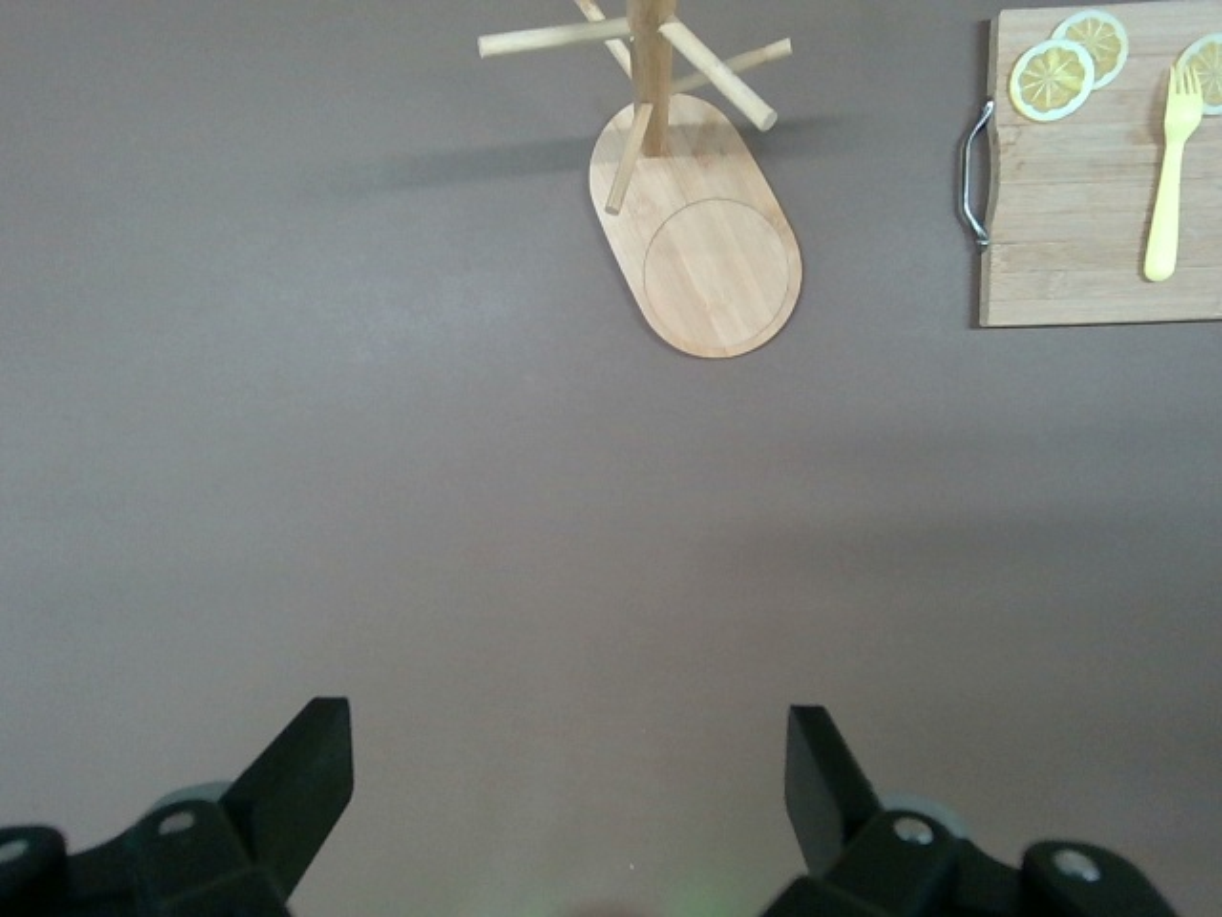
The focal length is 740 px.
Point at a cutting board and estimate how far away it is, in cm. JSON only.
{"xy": [1075, 180], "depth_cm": 57.8}
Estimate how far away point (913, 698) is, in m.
0.662
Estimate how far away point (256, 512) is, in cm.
66.3
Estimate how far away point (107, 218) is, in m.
0.630
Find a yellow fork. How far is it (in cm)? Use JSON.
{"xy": [1186, 100], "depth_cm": 55.8}
